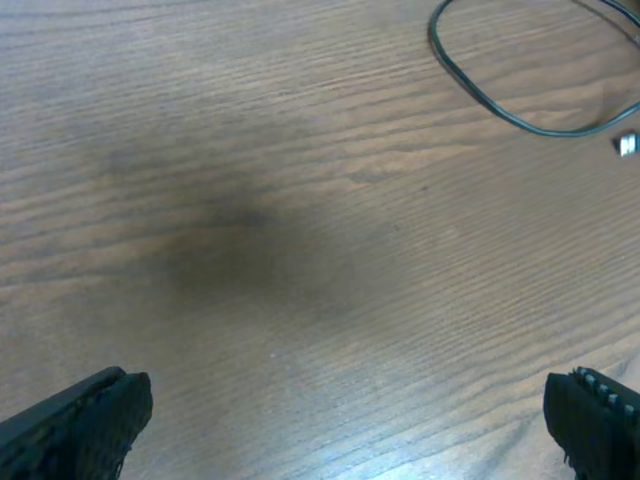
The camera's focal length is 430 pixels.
dist the surface at (572, 163) to the surface at (11, 155)? Answer in a sentence. Answer: Measured point to point, the surface at (572, 163) and the surface at (11, 155) are 0.402 meters apart.
Where along the depth axis is the surface at (11, 155), counting from the camera? Answer in a sentence. Answer: The camera's distance to the surface at (11, 155) comes out to 0.297 meters.
How far from the surface at (520, 340) is the surface at (446, 324)? Answer in a sentence. Answer: Between the surface at (446, 324) and the surface at (520, 340), the distance is 0.051 meters.
I wonder if the surface at (572, 163) is further away from the camera than the surface at (520, 340). Answer: Yes
